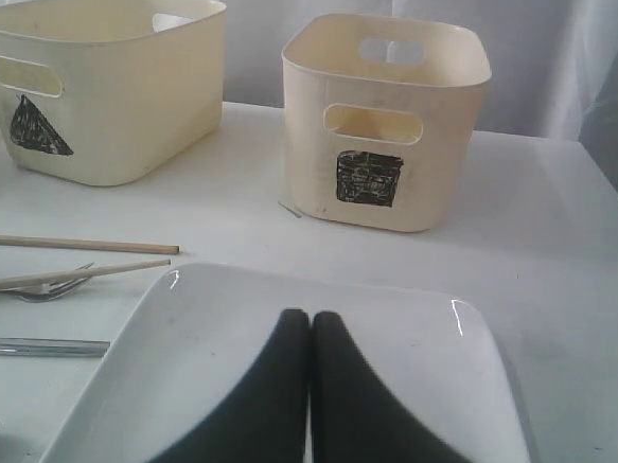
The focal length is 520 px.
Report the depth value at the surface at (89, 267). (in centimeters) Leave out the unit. 42.2
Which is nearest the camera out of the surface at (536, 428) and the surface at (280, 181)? surface at (536, 428)
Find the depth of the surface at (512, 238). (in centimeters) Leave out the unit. 49.2
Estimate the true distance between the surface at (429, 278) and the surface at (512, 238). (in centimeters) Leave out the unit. 11.3
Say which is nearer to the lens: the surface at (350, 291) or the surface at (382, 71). surface at (350, 291)
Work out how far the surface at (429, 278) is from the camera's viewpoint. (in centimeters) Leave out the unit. 43.3
